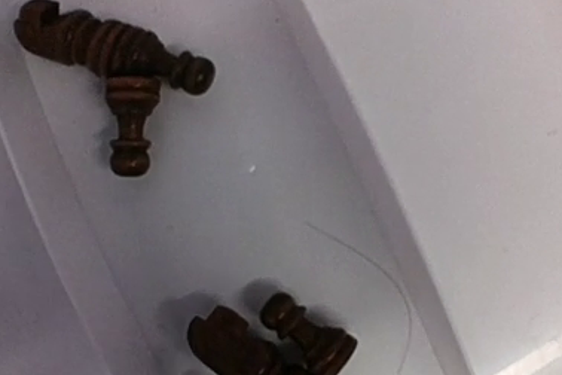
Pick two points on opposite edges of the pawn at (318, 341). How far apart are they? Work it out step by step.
True size ≈ 2.8 cm
Opposite edges: (273, 296), (344, 366)
Size in the image = √((344 - 273)² + (366 - 296)²) = 100 px
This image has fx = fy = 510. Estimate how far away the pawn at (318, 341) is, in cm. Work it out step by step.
Distance = focal length × true size / size in the image = 510 × 2.8 / 100 = 14.3 cm
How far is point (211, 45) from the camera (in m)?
0.136
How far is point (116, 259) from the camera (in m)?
0.140
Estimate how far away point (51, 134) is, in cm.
13.3
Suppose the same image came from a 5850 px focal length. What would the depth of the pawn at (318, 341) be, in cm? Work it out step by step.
Distance = focal length × true size / size in the image = 5850 × 2.8 / 100 = 163.8 cm
